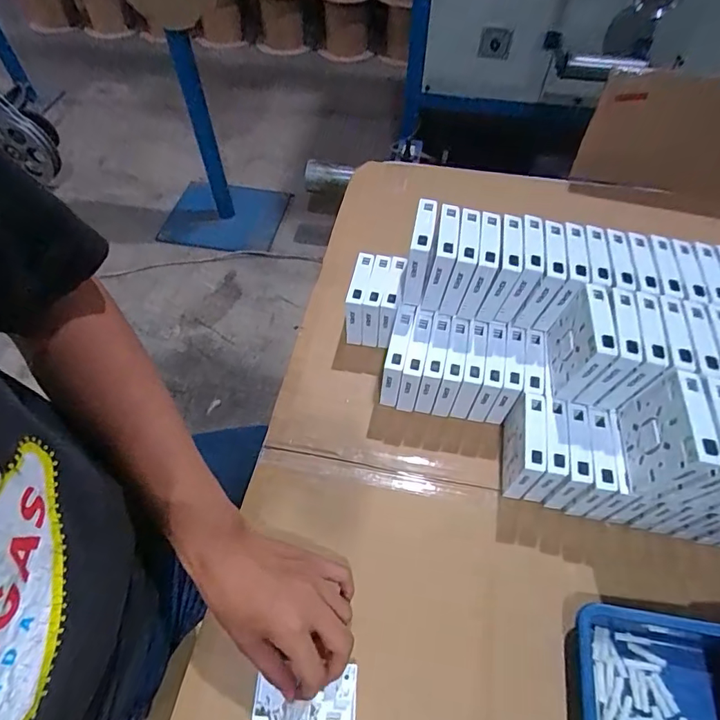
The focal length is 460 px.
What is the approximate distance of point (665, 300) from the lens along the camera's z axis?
44.8 cm

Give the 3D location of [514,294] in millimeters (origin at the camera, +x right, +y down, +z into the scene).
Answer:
(166, -71, 499)

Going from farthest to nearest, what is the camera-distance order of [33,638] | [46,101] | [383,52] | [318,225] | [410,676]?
[383,52]
[46,101]
[318,225]
[410,676]
[33,638]

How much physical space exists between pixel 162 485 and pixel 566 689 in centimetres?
39.5

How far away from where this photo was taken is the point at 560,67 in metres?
1.32

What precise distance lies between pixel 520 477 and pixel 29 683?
1.323 ft

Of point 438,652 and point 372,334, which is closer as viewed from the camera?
point 438,652

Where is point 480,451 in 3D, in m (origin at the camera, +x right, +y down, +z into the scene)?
(0.140, 0.107, 0.541)

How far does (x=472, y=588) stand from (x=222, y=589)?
0.25m

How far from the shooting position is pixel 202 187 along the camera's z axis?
1915mm

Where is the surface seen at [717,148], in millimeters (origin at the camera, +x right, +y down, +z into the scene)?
(591, -350, 767)

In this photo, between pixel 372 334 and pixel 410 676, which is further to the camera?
pixel 372 334

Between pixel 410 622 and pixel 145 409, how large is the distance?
323mm

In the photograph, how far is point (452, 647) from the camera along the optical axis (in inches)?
17.34

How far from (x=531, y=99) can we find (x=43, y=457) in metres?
1.74

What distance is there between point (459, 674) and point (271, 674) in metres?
0.17

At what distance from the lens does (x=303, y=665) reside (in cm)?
36.0

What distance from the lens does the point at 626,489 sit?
432 millimetres

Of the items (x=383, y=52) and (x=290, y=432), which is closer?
(x=290, y=432)

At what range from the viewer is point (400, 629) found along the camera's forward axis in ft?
1.49

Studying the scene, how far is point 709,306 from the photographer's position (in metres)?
0.45

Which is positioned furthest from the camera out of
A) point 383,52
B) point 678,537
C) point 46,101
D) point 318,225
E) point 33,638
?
point 383,52

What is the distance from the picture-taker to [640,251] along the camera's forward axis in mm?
488
